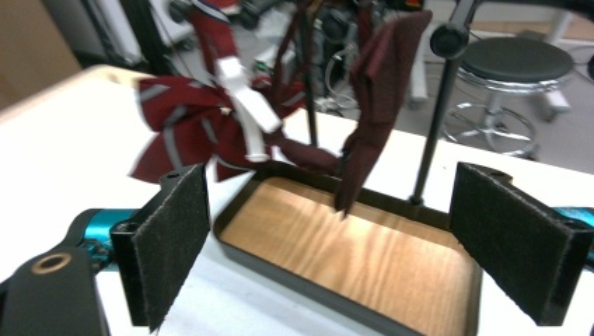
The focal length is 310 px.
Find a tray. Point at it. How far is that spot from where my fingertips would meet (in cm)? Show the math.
Where the fingertips would meet: pixel (320, 185), depth ≈ 11.2 cm
Tray: pixel (384, 266), depth ≈ 23.3 cm
Forward = object depth − fingertip depth = 23.3 − 11.2 = 12.1 cm
Right of the fingertips ≈ 5.8 cm
Down from the fingertips ≈ 7.0 cm
Distance = √(forward² + right² + down²) = √(12.1² + 5.8² + 7.0²) = 15.1 cm
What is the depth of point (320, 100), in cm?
153.6
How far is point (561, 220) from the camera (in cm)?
6.3
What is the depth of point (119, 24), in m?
1.221
